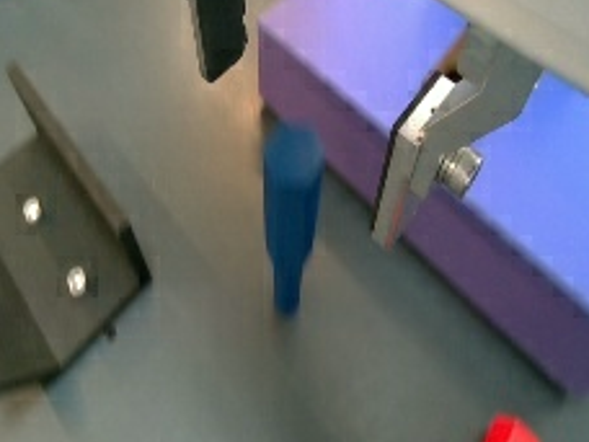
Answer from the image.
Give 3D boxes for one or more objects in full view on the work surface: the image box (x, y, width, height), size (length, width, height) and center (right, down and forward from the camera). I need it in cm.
- blue peg: [264, 124, 59, 191]; [2.1, 1.9, 9.9]; [-0.3, 0.8, 18.7] cm

